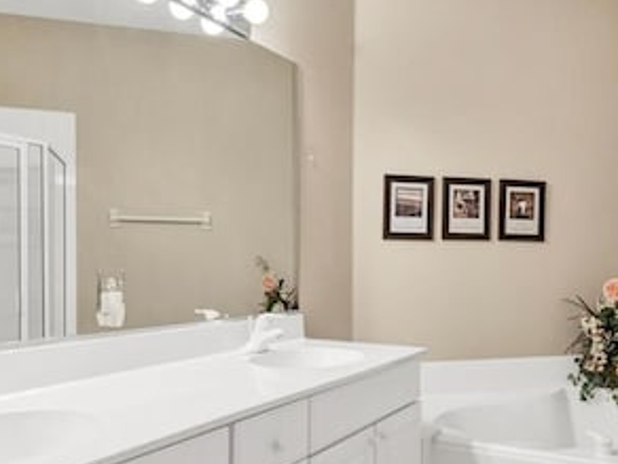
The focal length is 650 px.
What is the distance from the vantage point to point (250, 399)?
54.0 inches

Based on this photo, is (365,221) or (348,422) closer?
(348,422)

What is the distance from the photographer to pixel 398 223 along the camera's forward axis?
115 inches

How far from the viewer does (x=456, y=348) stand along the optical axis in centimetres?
296

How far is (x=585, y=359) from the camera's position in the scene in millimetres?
2923

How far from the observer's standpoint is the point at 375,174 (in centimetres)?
293

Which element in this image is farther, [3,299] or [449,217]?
[449,217]

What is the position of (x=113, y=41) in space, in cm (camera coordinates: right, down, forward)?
(-53, -52, 182)

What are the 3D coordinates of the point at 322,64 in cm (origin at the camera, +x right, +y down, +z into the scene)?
(6, -69, 273)

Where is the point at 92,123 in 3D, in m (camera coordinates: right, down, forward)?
(-0.57, -0.28, 1.73)

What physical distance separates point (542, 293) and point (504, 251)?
282mm

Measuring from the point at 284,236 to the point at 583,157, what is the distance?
1641 mm

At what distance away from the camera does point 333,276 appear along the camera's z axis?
275cm

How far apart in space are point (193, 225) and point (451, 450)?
3.88 feet

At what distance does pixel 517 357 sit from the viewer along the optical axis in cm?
302

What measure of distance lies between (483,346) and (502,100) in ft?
3.82

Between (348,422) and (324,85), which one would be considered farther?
(324,85)

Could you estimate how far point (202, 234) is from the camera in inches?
81.7

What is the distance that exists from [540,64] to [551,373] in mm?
1484

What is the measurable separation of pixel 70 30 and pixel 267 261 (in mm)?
1008

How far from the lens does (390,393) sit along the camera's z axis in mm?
1942
